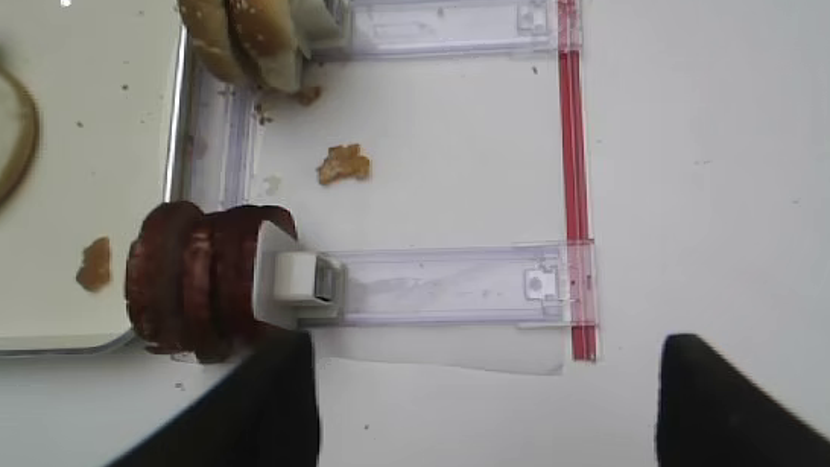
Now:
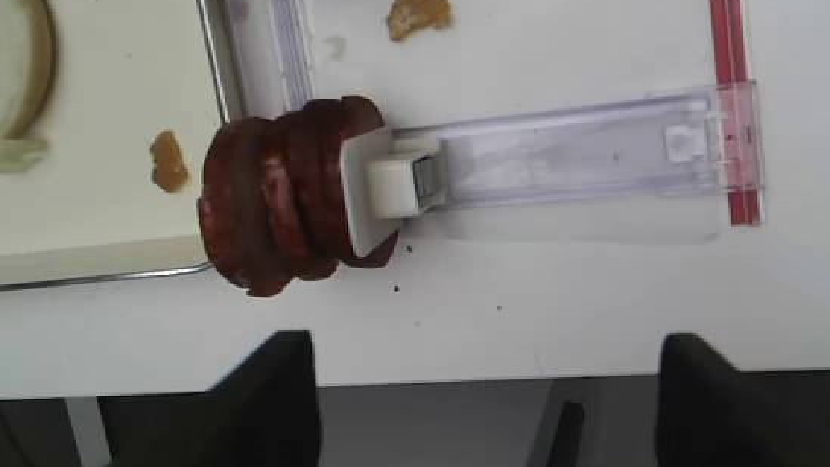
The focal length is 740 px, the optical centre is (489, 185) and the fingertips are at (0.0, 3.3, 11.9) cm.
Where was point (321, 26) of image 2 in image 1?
[263, 169]
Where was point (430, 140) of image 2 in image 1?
[335, 259]
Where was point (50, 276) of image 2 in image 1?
out of view
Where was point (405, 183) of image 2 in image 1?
[306, 269]
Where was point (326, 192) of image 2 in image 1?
[239, 264]
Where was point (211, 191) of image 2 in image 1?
[144, 236]
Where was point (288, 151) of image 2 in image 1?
[214, 231]
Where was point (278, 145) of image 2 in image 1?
[208, 225]
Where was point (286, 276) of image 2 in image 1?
[185, 343]
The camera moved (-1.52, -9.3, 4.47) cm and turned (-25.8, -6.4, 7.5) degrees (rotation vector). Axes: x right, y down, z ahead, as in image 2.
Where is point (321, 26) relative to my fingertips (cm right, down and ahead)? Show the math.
Match in image 1: (263, 169)
Lens distortion: small
Without the rotation = (263, 169) rotated by (25.8, 6.4, -7.5) degrees = (309, -157)
Disparity in y = -157 - 26 = -183 px
Pixels from centre = -157 - 185 = -342 px
Depth = (focal length · move down - pixels from centre · move ahead) / disparity = (740 · (-9.3) - (-342) · 4.47) / (-183) = (-6882 - (-1528.74)) / (-183) = -5353.26 / (-183) = 29.3 cm
Right of the camera = (x - centre x) · depth / focal length = (321 - 489) · 29.3 / 740 = -6.7 cm
Down from the camera = (y - centre y) · depth / focal length = (26 - 185) · 29.3 / 740 = -6.3 cm
From the fingertips = (right, down, depth) - fingertips = (-6.7, -6.3, 29.3) - (0.0, 3.3, 11.9) = (-6.7, -9.6, 17.4) cm
Between the fingers? no
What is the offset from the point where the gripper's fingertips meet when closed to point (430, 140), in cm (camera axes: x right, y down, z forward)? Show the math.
Match in image 1: (335, 259)
Lens distortion: small
Without the rotation = (335, 259) rotated by (25.8, 6.4, -7.5) degrees = (404, -68)
Disparity in y = -68 - 140 = -208 px
Pixels from centre = -68 - 185 = -253 px
Depth = (focal length · move down - pixels from centre · move ahead) / disparity = (740 · (-9.3) - (-253) · 4.47) / (-208) = (-6882 - (-1130.91)) / (-208) = -5751.09 / (-208) = 27.6 cm
Right of the camera = (x - centre x) · depth / focal length = (430 - 489) · 27.6 / 740 = -2.2 cm
Down from the camera = (y - centre y) · depth / focal length = (140 - 185) · 27.6 / 740 = -1.7 cm
From the fingertips = (right, down, depth) - fingertips = (-2.2, -1.7, 27.6) - (0.0, 3.3, 11.9) = (-2.2, -5.0, 15.7) cm
Between the fingers? no
